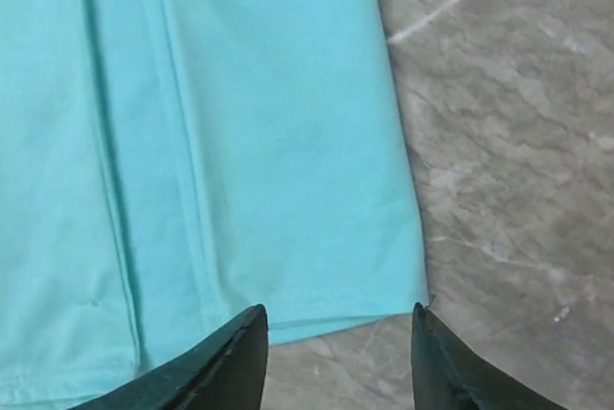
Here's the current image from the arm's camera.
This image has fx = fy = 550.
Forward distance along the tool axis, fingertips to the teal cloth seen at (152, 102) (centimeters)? The teal cloth seen at (152, 102): 14.5 centimeters.
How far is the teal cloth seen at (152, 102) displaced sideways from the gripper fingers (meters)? Close to 0.096 meters left.
